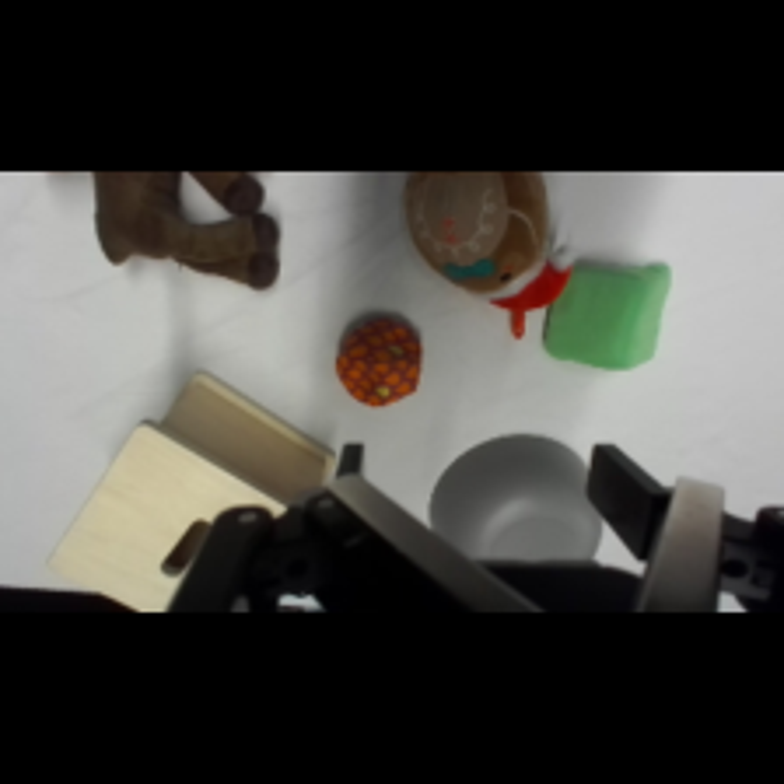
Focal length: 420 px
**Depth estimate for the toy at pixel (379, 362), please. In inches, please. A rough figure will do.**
It's 13 in away.

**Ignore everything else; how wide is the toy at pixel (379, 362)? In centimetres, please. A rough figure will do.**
Somewhere near 7 cm.

